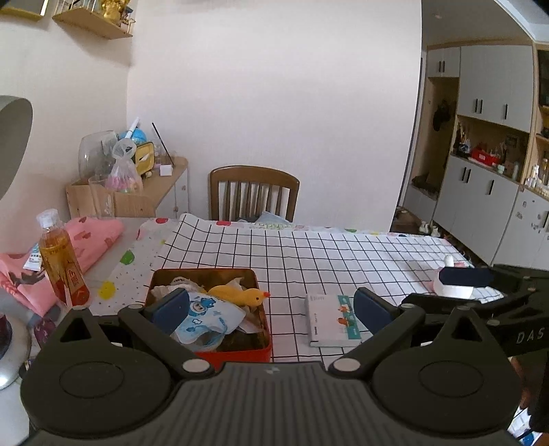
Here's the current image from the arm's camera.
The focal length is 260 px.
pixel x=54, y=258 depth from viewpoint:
0.31 meters
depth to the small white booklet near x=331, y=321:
0.40 meters
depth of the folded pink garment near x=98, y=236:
0.55 meters
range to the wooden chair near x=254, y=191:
1.33 meters
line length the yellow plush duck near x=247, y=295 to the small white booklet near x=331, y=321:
0.15 meters
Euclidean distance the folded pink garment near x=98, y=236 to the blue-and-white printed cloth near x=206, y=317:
0.44 meters
